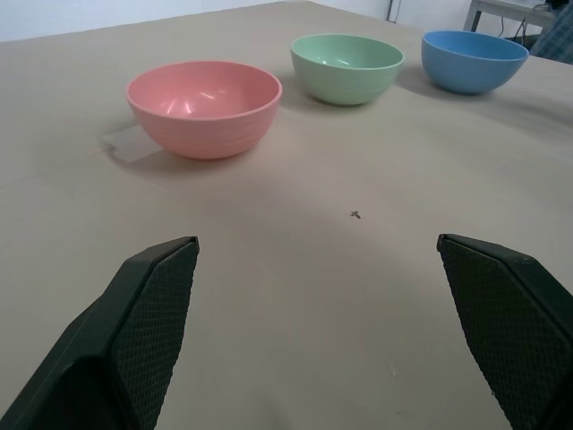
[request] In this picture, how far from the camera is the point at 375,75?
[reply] 36.9 centimetres
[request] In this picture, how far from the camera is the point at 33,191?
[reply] 26.9 centimetres
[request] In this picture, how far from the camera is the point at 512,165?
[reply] 33.0 centimetres
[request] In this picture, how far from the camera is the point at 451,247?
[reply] 9.6 centimetres
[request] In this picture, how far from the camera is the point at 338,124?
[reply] 36.7 centimetres
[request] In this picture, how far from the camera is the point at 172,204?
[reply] 26.2 centimetres
